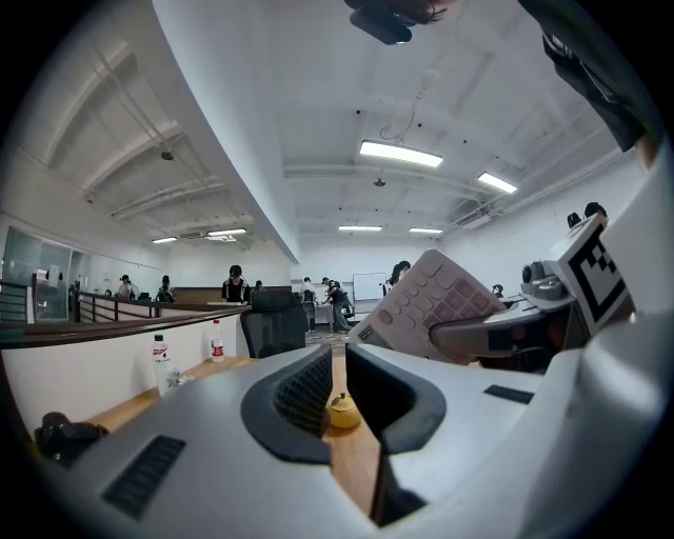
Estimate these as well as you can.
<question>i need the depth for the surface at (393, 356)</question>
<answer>7.9 cm</answer>
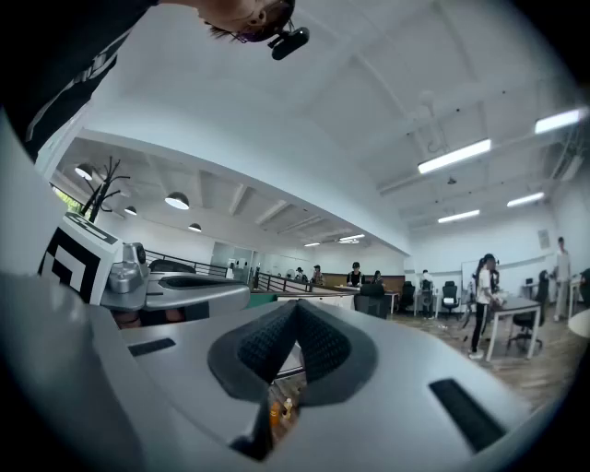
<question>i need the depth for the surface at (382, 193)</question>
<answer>315.8 cm</answer>
